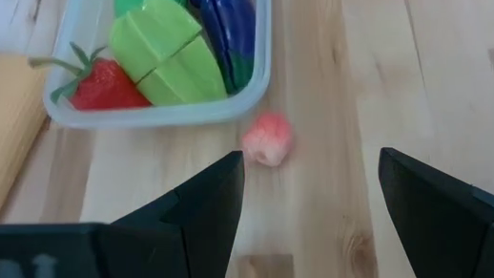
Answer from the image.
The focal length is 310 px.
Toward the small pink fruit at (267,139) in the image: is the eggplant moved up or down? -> down
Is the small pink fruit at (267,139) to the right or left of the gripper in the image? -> left
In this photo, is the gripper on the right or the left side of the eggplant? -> right
